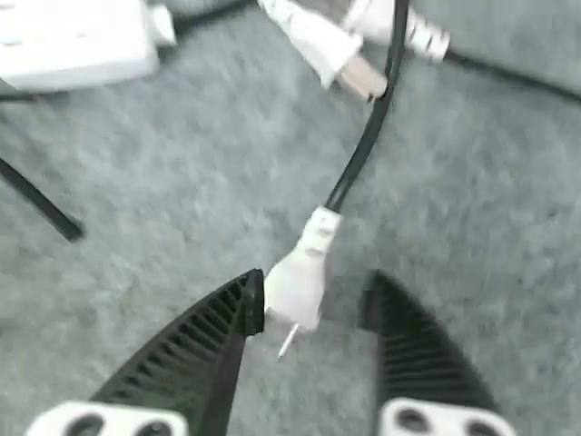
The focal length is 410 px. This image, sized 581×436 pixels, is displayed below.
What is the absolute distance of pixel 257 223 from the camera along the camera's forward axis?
0.154 metres

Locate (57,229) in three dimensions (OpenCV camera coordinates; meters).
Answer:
(-0.083, 0.006, 0.151)

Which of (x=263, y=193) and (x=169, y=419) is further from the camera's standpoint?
(x=263, y=193)

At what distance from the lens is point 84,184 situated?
15.2cm

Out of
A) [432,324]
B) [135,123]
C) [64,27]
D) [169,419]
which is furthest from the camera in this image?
[135,123]

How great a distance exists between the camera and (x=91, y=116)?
152 mm

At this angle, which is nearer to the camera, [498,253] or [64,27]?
[64,27]

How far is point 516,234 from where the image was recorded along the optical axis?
0.157 metres

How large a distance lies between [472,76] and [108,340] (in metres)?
0.168

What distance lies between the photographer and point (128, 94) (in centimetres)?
15.2

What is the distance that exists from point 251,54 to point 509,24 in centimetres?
9.8

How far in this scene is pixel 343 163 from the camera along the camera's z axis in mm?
155

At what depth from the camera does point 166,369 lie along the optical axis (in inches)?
3.42

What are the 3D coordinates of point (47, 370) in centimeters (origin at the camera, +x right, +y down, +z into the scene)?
(-8.8, 5.8, 15.3)

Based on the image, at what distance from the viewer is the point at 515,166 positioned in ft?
0.514

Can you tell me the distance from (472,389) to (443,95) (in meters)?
0.110

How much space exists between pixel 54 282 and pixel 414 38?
0.161 metres

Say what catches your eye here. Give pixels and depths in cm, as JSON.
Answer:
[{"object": "white plug", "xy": [296, 277], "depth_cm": 13.6}]
